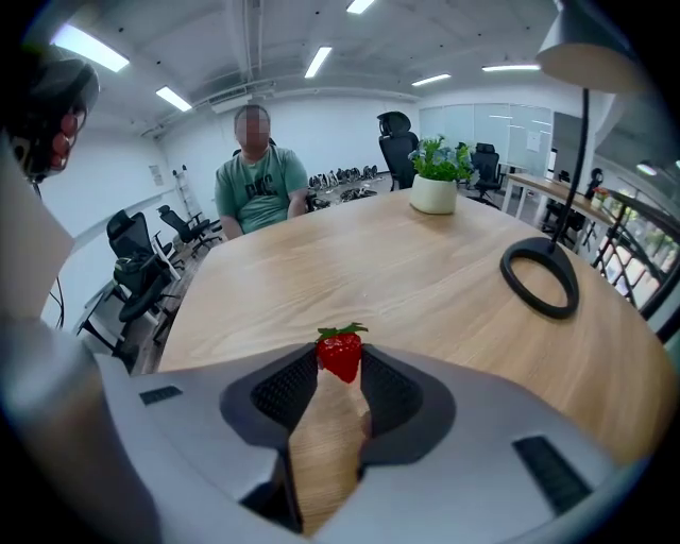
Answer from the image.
[request] Let me check the distance from the spot at pixel 325,237 to the red strawberry at 341,354. [centimetres] Answer in JSON.
[reply] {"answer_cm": 25.7}
[request] Where along the depth axis is the red strawberry at 341,354, counting from the camera? [centimetres] Answer in JSON.
[reply] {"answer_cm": 10.1}
[request] Find the distance between the spot at pixel 407,298 and the camera. [centimetres] Answer in JSON.
[reply] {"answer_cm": 17.8}
[request] Give me the range from the camera to the spot at pixel 289,236. [centimetres] Answer in JSON.
[reply] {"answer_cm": 35.8}
[request] Determine whether the spot at pixel 353,313 is positioned at a distance of less than 30 centimetres from the camera. Answer in JSON.
[reply] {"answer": true}
[request] Taking the spot at pixel 325,237 as the reference, how far behind it is the spot at pixel 309,123 in depth? [centimetres] Answer in JSON.
[reply] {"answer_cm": 315.4}
